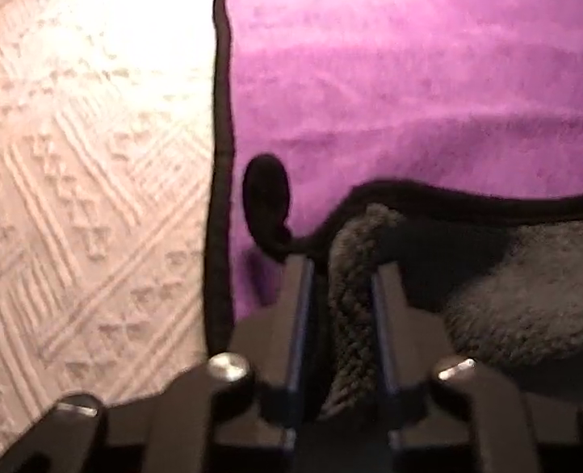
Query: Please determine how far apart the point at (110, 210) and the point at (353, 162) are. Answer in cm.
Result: The distance is about 10.0 centimeters.
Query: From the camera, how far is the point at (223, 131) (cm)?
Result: Maybe 21.4 centimeters.
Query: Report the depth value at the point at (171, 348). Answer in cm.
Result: 15.4 centimeters from the camera.
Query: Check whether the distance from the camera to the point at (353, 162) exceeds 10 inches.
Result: No
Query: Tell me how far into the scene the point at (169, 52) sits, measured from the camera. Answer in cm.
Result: Looks like 25.8 centimeters.
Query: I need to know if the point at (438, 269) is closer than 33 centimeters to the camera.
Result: Yes
